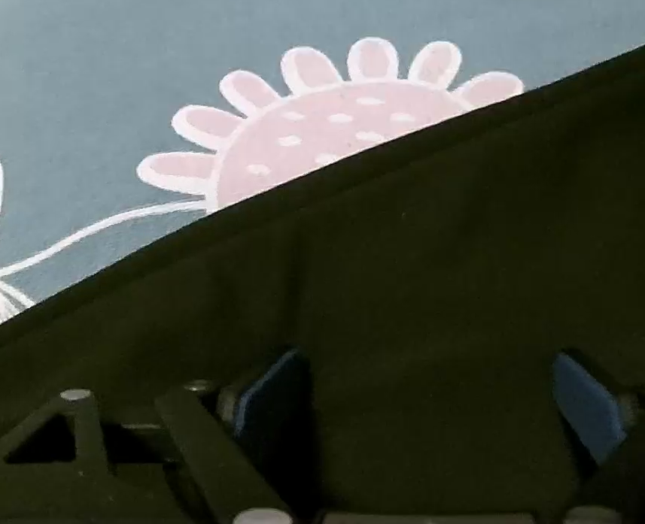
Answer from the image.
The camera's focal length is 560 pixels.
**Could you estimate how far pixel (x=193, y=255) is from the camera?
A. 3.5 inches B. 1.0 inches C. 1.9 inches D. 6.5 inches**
D

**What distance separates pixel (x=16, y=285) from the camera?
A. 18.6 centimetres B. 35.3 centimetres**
A

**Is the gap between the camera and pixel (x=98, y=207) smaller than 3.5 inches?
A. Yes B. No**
B

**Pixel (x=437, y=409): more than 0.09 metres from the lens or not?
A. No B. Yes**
B

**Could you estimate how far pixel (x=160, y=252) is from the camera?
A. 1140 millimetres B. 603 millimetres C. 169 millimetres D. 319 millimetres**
C

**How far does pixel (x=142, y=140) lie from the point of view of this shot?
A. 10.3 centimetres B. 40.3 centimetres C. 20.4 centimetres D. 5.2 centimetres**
C

